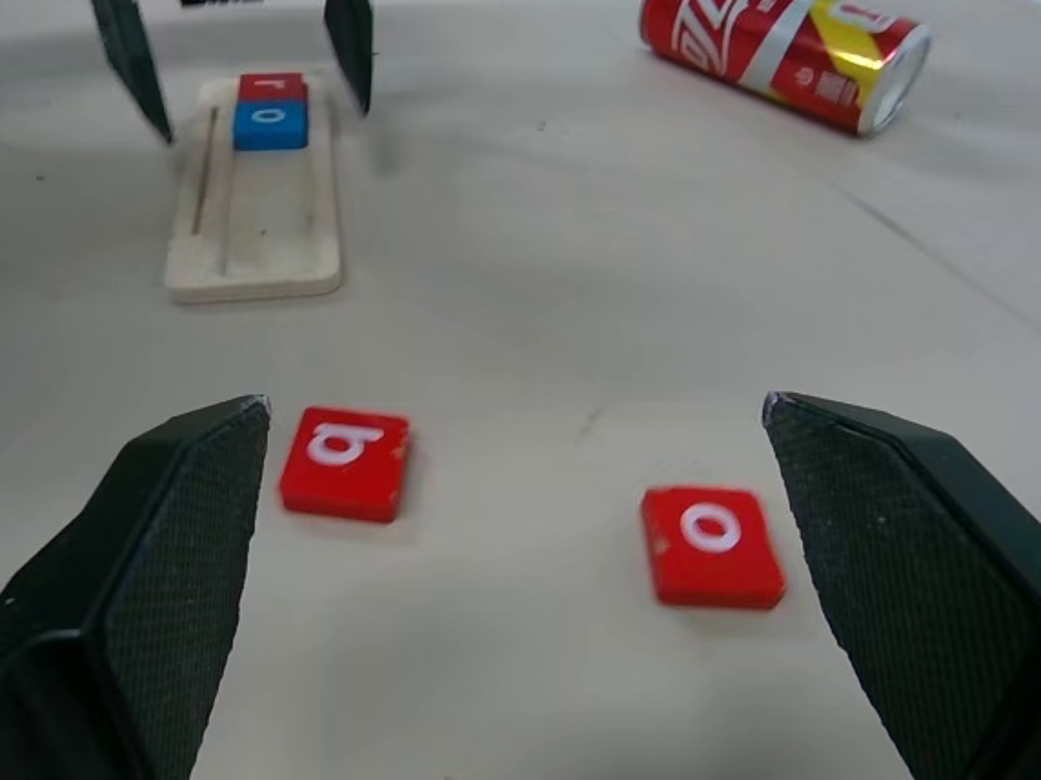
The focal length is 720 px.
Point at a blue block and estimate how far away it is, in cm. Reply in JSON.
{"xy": [262, 124], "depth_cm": 30.6}
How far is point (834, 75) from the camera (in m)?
0.340
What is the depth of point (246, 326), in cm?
23.0
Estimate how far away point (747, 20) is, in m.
0.361
